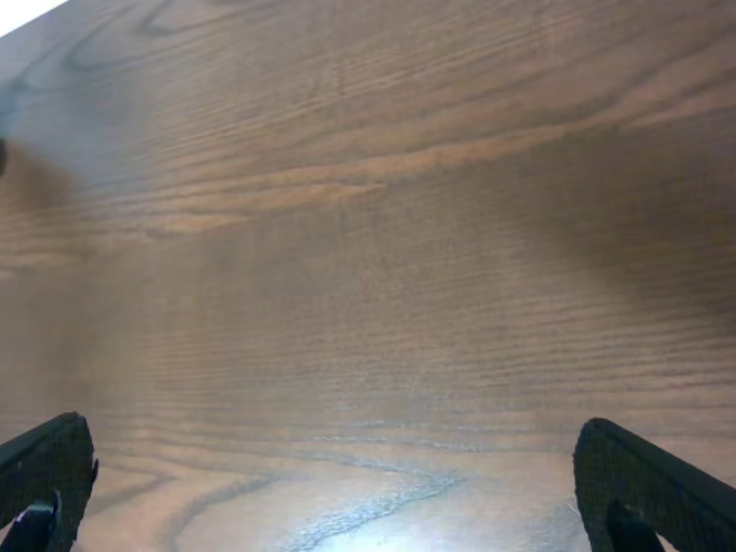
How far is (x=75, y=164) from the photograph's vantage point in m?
0.460

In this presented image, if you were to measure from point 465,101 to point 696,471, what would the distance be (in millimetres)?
287

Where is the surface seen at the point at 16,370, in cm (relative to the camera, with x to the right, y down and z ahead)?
(-30.9, 8.3, 41.1)

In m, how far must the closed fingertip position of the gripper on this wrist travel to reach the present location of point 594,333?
0.207

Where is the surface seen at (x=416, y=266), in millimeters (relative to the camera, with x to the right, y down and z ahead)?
(29, -6, 306)

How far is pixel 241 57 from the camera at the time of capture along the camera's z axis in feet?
1.364

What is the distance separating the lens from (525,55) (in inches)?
12.58

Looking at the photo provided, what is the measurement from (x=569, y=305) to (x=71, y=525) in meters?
0.245

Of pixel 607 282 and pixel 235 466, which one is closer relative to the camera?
pixel 607 282

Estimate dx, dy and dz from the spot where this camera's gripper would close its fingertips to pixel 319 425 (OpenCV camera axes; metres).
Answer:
(-0.022, 0.056, 0.205)

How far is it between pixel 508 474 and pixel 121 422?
0.889 feet

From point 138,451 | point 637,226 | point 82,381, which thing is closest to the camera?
point 637,226

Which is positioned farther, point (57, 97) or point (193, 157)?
point (57, 97)

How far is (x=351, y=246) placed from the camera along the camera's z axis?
326 mm

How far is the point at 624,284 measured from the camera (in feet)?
0.865

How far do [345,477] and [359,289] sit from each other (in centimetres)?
11.2

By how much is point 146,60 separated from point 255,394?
13.83 inches

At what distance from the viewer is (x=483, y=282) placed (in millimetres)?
289

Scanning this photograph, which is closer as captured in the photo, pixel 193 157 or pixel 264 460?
pixel 264 460

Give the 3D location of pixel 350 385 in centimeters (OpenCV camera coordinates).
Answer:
(-1.1, 6.6, 30.0)

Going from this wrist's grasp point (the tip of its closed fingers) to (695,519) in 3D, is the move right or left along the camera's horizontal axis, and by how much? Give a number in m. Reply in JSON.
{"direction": "right", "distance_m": 0.051}

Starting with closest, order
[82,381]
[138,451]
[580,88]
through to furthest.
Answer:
[580,88] < [138,451] < [82,381]

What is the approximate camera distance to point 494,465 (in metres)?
0.261

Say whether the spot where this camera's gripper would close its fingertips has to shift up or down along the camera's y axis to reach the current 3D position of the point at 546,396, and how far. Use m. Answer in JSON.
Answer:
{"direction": "down", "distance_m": 0.027}

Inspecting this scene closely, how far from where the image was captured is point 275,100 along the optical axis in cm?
38.7

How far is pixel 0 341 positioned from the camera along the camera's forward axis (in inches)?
16.90
